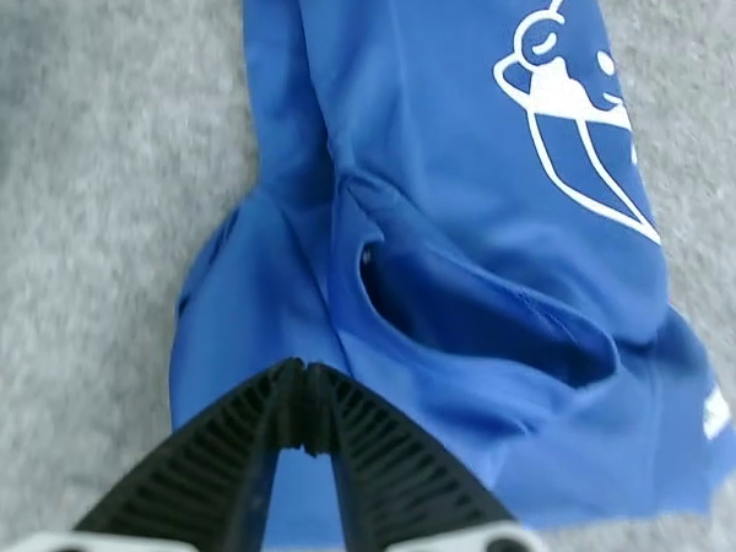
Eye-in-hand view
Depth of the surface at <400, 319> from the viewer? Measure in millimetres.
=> ~204 mm.
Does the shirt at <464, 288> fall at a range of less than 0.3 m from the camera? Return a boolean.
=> True
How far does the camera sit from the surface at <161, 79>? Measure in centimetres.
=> ~21.9 cm.
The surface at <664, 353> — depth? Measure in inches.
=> ~8.8 in.
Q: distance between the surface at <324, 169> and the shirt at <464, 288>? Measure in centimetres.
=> ~7.1 cm.
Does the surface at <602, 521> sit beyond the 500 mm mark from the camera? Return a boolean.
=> False
